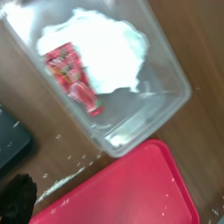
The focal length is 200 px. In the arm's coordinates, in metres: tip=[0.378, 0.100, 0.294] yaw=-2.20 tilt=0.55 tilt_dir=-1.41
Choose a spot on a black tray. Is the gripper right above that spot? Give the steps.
Black tray: pixel (7, 142)
Going straight down, the gripper lands at: (65, 118)
Gap right in the picture ~ -0.096 m
Gap up in the picture ~ -0.038 m
Picture right, in the arm's axes = (cos(yaw), sin(yaw)) = (cos(-2.20), sin(-2.20)) = (-0.589, -0.808)
Picture up, in the arm's axes = (-sin(yaw), cos(yaw)) = (0.808, -0.589)
Move = gap right * picture right + gap up * picture up = -0.096 * (-0.589, -0.808) + (-0.038) * (0.808, -0.589) = (0.026, 0.100) m
Target = tip + move = (0.378, 0.100) + (0.026, 0.100) = (0.404, 0.200) m
Length of the move = sqrt(0.026**2 + 0.100**2) = 0.103 m
Lined up (within 0.02 m)? 0.103 >= 0.02, so no
